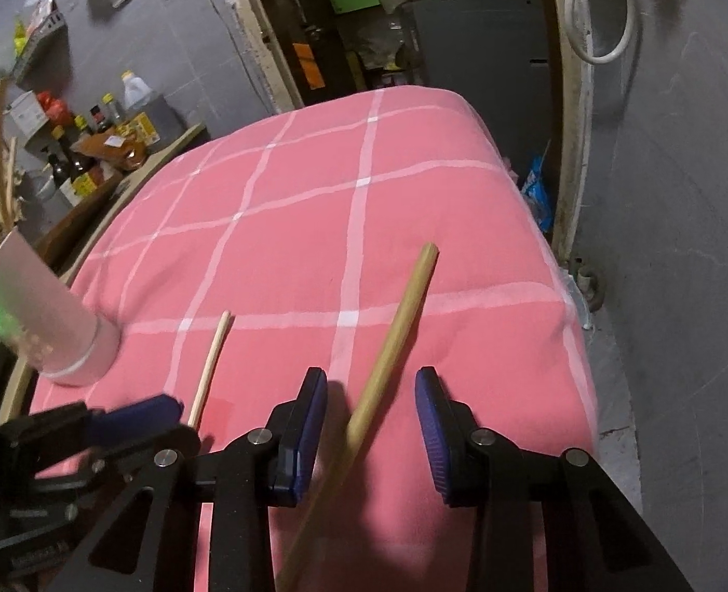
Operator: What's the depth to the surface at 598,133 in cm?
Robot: 56.0 cm
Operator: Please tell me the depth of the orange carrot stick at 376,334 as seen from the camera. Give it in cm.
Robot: I don't see an orange carrot stick.
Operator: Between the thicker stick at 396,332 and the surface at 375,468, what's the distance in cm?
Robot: 5.5 cm
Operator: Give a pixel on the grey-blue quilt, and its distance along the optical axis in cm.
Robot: I can't tell, because I don't see any grey-blue quilt.
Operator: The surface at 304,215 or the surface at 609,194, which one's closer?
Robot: The surface at 304,215
